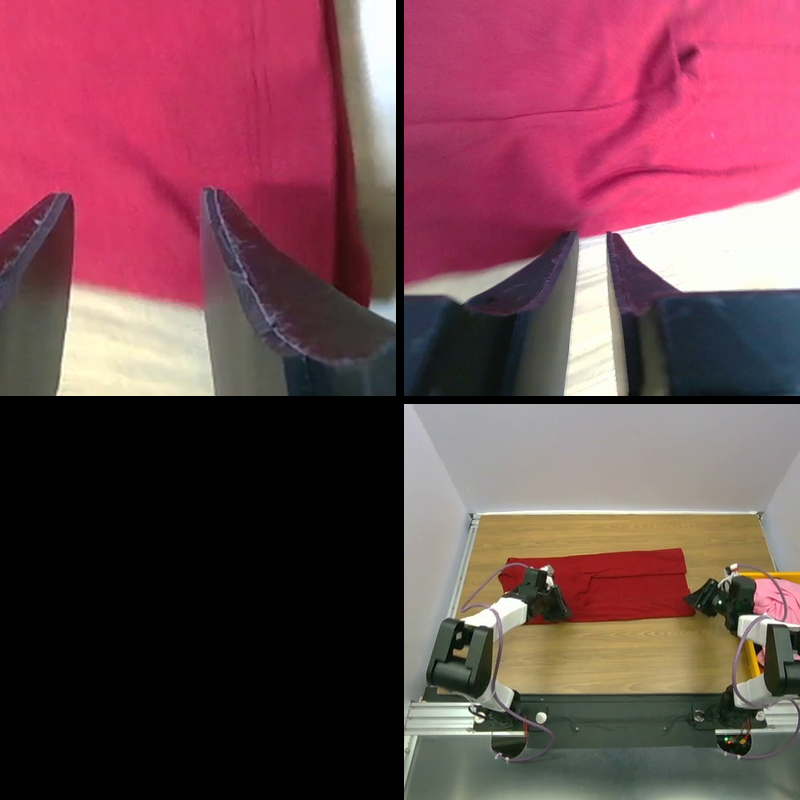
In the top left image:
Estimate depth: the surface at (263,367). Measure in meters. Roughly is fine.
0.06 meters.
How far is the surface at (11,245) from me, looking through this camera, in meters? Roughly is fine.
0.11 meters.
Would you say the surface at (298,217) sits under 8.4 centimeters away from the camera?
No.
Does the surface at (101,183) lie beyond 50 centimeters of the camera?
No.
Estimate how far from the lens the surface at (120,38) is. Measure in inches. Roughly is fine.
8 inches.
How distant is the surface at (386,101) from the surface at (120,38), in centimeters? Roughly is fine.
9 centimeters.
